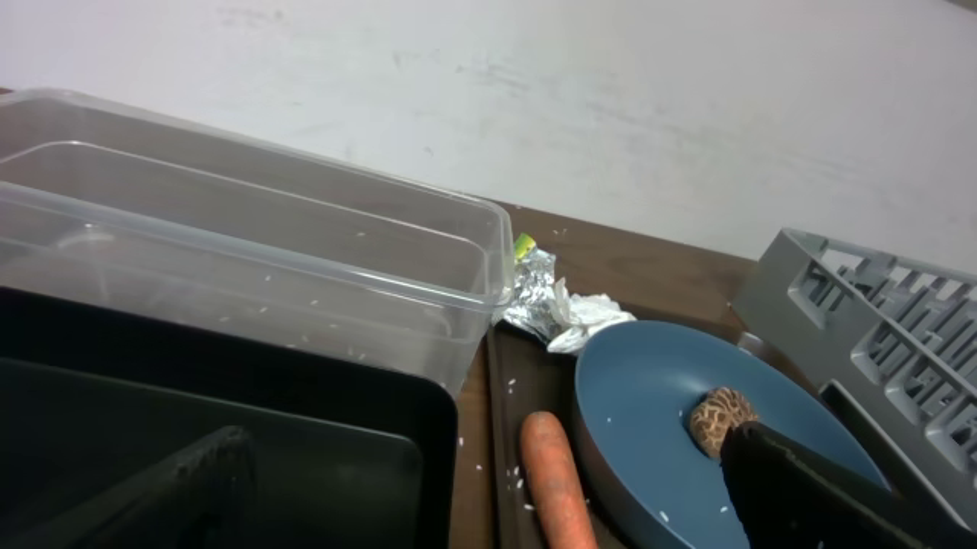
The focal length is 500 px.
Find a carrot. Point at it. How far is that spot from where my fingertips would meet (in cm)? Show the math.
Where the fingertips would meet: pixel (487, 450), depth ≈ 9.5 cm
Carrot: pixel (547, 456), depth ≈ 27.6 cm
Ahead = object depth - fingertip depth = 27.6 - 9.5 = 18.1 cm
Right of the fingertips ≈ 3.2 cm
Down from the fingertips ≈ 6.8 cm
Straight-line distance = √(ahead² + right² + down²) = √(18.1² + 3.2² + 6.8²) = 19.6 cm
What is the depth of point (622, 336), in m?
0.358
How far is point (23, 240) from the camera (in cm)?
23.9
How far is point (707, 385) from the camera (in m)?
0.380
